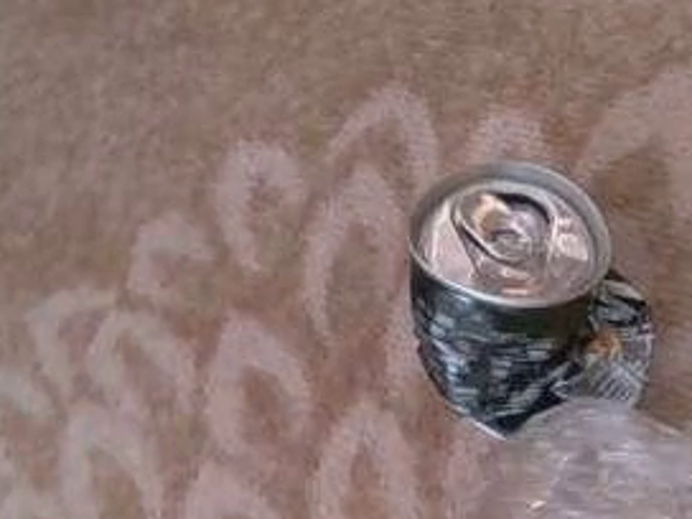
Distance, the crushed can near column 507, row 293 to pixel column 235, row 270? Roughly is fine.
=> 127 millimetres
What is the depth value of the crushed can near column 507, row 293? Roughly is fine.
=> 262 millimetres
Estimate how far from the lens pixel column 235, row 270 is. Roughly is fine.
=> 359 millimetres
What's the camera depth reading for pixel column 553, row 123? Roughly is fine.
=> 329 millimetres
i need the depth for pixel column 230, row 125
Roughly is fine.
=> 392 millimetres
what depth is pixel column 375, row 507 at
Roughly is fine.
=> 294 millimetres
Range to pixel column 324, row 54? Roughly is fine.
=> 387 millimetres
